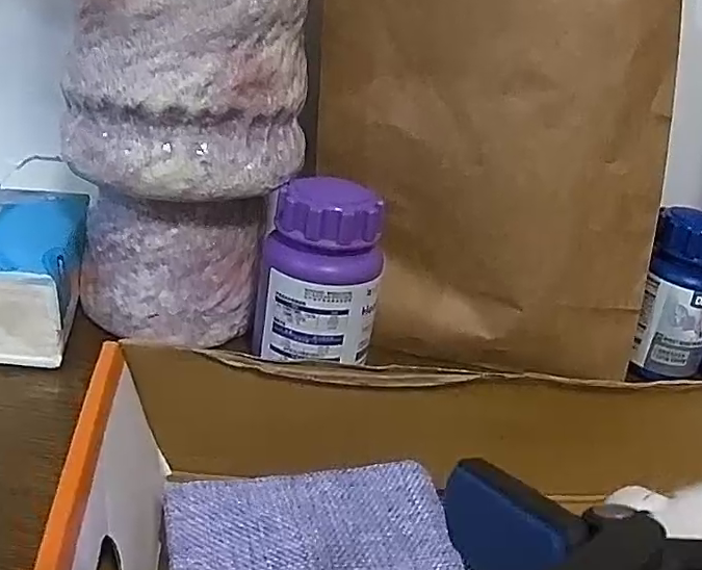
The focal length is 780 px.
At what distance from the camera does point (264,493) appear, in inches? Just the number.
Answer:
10.5
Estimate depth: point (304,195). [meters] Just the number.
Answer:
0.386
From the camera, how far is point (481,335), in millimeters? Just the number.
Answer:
447
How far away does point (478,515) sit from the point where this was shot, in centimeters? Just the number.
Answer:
13.1
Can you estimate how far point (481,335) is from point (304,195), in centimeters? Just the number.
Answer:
13.8
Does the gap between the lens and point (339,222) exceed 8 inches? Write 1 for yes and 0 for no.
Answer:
1
